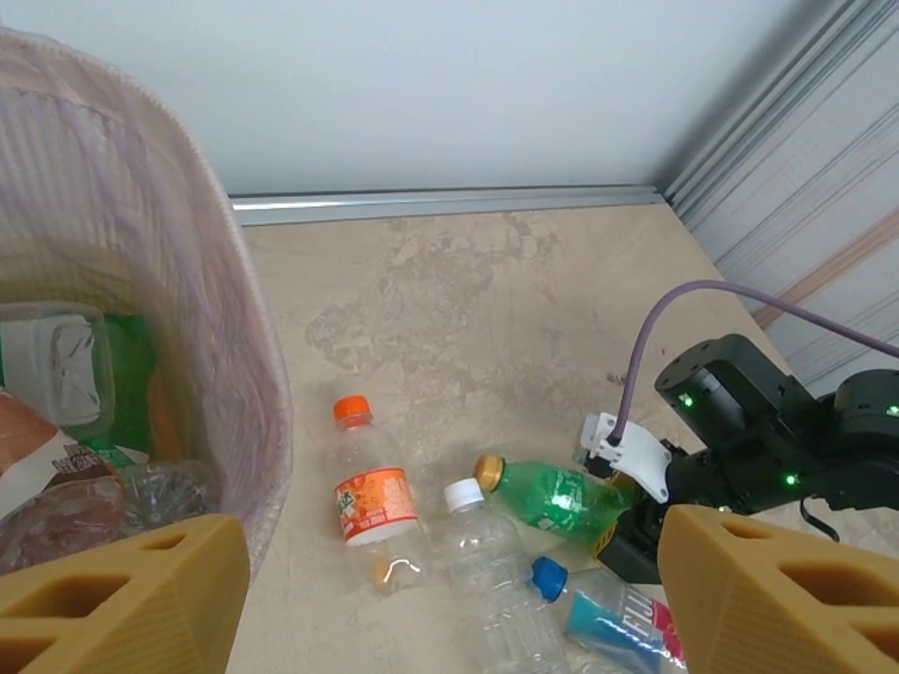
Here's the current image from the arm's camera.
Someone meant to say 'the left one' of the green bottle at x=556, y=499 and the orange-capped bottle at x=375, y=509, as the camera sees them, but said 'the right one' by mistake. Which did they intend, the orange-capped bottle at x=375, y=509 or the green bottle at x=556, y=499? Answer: the orange-capped bottle
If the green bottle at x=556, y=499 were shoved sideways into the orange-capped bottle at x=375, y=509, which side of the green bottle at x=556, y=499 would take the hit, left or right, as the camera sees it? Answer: left
